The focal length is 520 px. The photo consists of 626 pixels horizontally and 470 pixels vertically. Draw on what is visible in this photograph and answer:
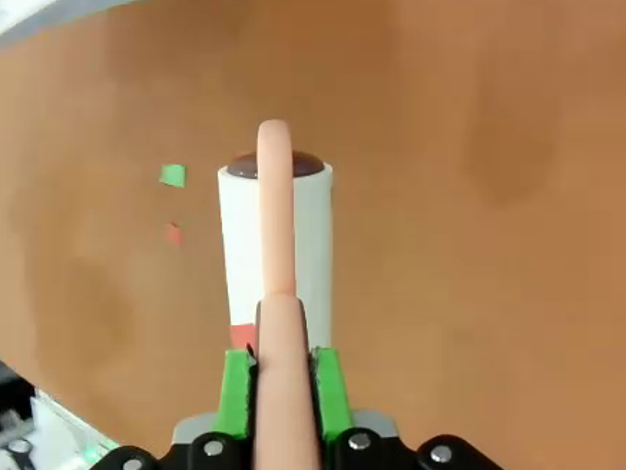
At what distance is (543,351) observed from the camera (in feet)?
1.143

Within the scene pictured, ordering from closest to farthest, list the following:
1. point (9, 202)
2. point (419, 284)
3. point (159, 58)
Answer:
point (419, 284), point (159, 58), point (9, 202)

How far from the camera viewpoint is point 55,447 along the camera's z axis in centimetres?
84.1

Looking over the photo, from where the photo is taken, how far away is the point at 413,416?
0.411m

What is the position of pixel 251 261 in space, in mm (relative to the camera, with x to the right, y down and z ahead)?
(-22, 9, 181)

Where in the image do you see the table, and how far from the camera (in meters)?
[520, 128], 0.341 meters

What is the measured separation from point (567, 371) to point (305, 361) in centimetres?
28.4

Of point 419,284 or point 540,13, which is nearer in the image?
point 540,13

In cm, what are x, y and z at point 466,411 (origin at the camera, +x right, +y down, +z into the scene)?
(12.4, 14.0, 38.5)

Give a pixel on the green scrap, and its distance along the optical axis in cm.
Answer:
(172, 174), 52.7 cm

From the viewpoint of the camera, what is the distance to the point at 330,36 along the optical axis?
0.412m

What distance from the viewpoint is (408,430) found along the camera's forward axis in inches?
16.33

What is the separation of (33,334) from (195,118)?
1.678 ft

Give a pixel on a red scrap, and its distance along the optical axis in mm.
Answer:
(174, 235), 537 mm

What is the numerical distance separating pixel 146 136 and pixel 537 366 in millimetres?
449

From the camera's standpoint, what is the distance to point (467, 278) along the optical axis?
14.80 inches

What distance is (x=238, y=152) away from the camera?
477 mm

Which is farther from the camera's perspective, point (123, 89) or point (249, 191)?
point (123, 89)

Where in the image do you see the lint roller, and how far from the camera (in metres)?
(278,235), 0.167 metres

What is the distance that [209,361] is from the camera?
532 mm

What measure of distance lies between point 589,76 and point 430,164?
0.447 feet
